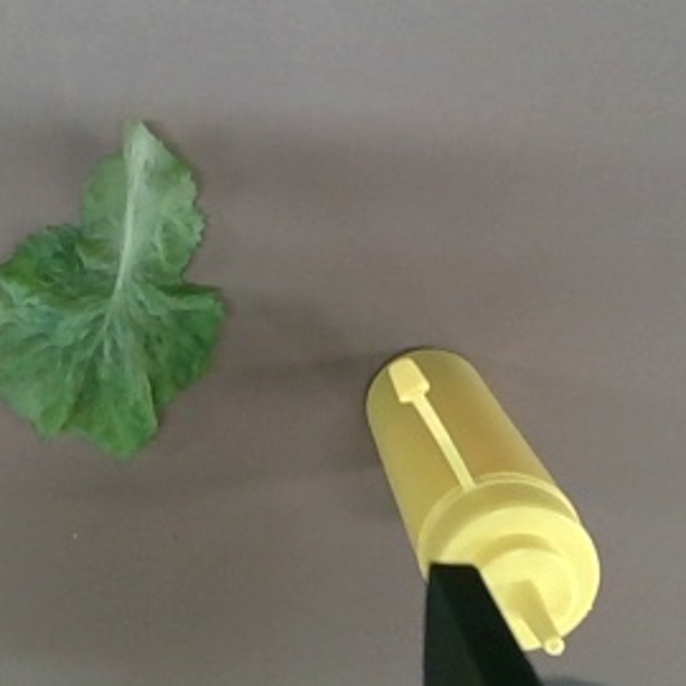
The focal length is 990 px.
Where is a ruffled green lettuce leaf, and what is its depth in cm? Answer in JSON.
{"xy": [105, 308], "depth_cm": 48.3}
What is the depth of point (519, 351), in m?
0.508
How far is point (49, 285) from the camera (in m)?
0.489
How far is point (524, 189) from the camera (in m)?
0.488
